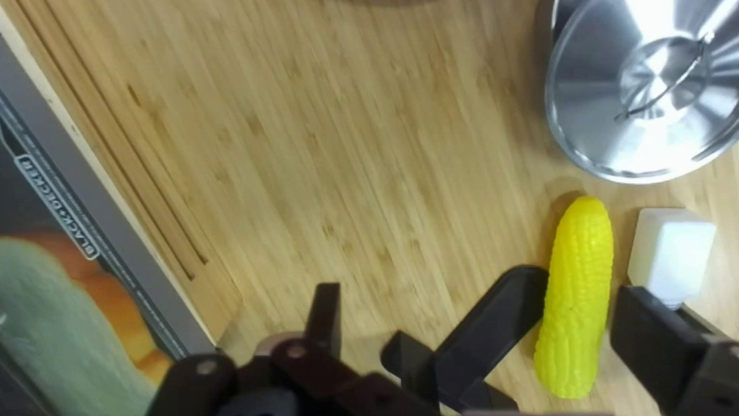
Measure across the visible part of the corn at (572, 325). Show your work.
True span ≈ 15.3 cm
Edges: (560, 396), (594, 197)
Apparent span = √((594 − 560)² + (396 − 197)²) = 202 px
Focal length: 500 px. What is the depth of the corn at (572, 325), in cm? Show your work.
Depth = focal length × true span / apparent span = 500 × 15.3 / 202 = 37.9 cm
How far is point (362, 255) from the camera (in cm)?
38.7
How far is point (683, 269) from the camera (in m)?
0.34
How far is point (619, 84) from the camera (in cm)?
27.1
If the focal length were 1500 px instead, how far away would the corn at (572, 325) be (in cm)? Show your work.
Depth = focal length × true span / apparent span = 1500 × 15.3 / 202 = 113.6 cm
